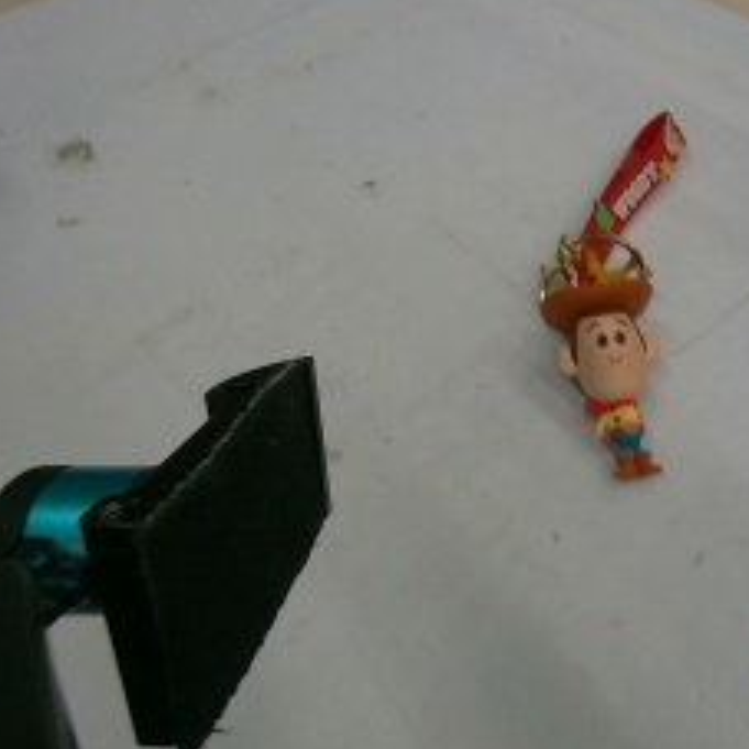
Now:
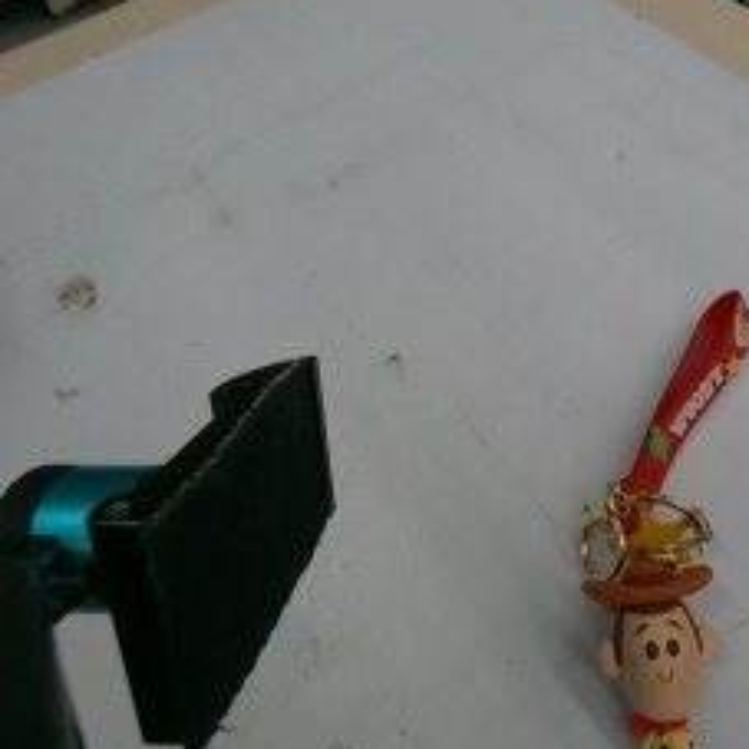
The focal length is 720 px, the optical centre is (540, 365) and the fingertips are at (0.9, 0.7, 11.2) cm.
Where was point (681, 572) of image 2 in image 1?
[626, 281]
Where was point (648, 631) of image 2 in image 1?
[598, 327]
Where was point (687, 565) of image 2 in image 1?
[632, 278]
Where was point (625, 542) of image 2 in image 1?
[578, 277]
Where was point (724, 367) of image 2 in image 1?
[658, 166]
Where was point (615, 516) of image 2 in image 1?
[568, 262]
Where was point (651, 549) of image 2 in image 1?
[601, 280]
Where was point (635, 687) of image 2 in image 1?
[589, 374]
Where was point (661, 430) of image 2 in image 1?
[606, 207]
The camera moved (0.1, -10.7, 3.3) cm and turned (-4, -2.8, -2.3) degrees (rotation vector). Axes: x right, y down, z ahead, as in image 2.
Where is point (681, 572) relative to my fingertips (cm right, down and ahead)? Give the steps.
Same point in image 1: (626, 281)
Lens distortion: small
Corrected for the turn = (626, 281) rotated by (4, 2.8, 2.3) degrees = (667, 233)
Shift in y = 233 - 572 = -339 px
Pixels from centre = 233 - 365 = -132 px
Depth = (focal length * move down - pixels from centre * move ahead) / shift = (720 * (-10.7) - (-132) * 3.3) / (-339) = (-7704 - (-435.6)) / (-339) = -7268.4 / (-339) = 21.4 cm
Right of the camera = (x - centre x) * depth / focal length = (681 - 540) * 21.4 / 720 = 4.2 cm
Down from the camera = (y - centre y) * depth / focal length = (572 - 365) * 21.4 / 720 = 6.2 cm
Offset = (right, down, depth) - fingertips = (4.2, 6.2, 21.4) - (0.9, 0.7, 11.2) = (3.3, 5.5, 10.2) cm
If I closed now, would that point be between the fingertips? no
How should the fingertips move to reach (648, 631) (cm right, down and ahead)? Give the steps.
Same point in image 1: (598, 327)
Lens distortion: small
Corrected for the turn = (598, 327) rotated by (4, 2.8, 2.3) degrees = (637, 279)
Shift in y = 279 - 631 = -352 px
Pixels from centre = 279 - 365 = -86 px
Depth = (focal length * move down - pixels from centre * move ahead) / shift = (720 * (-10.7) - (-86) * 3.3) / (-352) = (-7704 - (-283.8)) / (-352) = -7420.2 / (-352) = 21.1 cm
Right of the camera = (x - centre x) * depth / focal length = (648 - 540) * 21.1 / 720 = 3.2 cm
Down from the camera = (y - centre y) * depth / focal length = (631 - 365) * 21.1 / 720 = 7.8 cm
Offset = (right, down, depth) - fingertips = (3.2, 7.8, 21.1) - (0.9, 0.7, 11.2) = (2.3, 7.1, 9.9) cm
If I closed now, would that point be between the fingertips? no
